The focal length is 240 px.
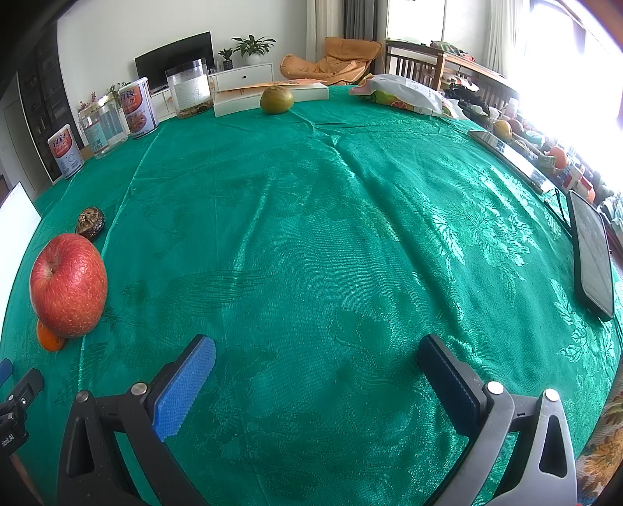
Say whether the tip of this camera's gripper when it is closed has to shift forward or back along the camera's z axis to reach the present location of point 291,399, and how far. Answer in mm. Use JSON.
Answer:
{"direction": "back", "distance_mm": 34}

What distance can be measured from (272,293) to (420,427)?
10.2 cm

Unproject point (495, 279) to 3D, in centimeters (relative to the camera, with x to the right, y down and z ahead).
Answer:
(12.2, 0.8, 12.9)

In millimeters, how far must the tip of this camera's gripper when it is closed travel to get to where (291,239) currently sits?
60

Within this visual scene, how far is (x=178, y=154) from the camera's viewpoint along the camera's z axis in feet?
0.789

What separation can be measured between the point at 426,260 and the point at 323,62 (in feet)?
7.324

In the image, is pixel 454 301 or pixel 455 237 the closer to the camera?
pixel 454 301

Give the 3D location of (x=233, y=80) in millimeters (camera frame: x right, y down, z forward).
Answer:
(-847, -1940, 1821)

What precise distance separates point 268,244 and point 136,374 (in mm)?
115

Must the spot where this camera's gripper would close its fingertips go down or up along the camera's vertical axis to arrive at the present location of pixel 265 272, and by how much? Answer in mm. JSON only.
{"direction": "up", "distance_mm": 34}

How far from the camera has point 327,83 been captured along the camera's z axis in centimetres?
133.0

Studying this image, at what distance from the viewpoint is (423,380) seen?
0.320 ft

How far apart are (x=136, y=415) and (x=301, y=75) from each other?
192.9cm

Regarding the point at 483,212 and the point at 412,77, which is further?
the point at 412,77

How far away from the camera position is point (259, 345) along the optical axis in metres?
0.110

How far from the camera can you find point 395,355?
10.6 cm

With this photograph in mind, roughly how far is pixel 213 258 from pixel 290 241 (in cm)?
5.1

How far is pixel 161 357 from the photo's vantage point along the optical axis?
0.103 meters

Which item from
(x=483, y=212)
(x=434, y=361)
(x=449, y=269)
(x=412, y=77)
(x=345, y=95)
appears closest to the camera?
(x=434, y=361)

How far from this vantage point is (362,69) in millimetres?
1257

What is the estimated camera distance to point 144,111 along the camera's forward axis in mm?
289

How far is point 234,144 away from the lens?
0.789ft

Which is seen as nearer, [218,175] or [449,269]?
[449,269]

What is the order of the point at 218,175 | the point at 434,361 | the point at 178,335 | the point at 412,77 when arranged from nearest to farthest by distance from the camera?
the point at 434,361 → the point at 178,335 → the point at 218,175 → the point at 412,77

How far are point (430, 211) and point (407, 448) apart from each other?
158mm

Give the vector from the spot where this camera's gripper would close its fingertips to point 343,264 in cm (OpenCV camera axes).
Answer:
(1.5, -3.8, 0.9)

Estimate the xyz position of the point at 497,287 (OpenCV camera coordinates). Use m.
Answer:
(0.121, 0.013, 0.126)
